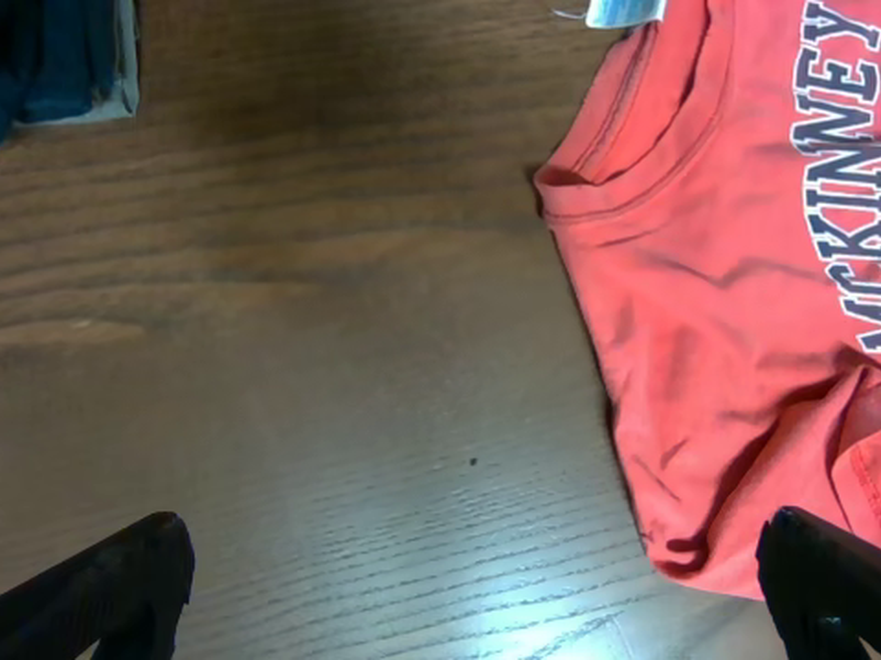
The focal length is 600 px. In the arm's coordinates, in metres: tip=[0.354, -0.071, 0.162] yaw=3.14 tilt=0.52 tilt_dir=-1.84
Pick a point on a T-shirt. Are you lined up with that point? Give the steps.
T-shirt: at (797, 180)
Where the gripper would land: (418, 421)
Offset right in the image ≈ 0.181 m
Offset up in the image ≈ 0.115 m
Image right, in the arm's axes = (cos(yaw), sin(yaw)) = (cos(3.14), sin(3.14)) = (-1.000, 0.002)
Image up, in the arm's axes = (-sin(yaw), cos(yaw)) = (-0.002, -1.000)
Move = offset right × image right + offset up × image up = 0.181 × (-1.000, 0.002) + 0.115 × (-0.002, -1.000) = (-0.181, -0.115) m
Target = tip + move = (0.354, -0.071) + (-0.181, -0.115) = (0.173, -0.186) m
Distance to move = √((-0.181)² + (-0.115)²) = 0.214 m
Lined up (within 0.02 m)? 0.214 ≥ 0.02, so no
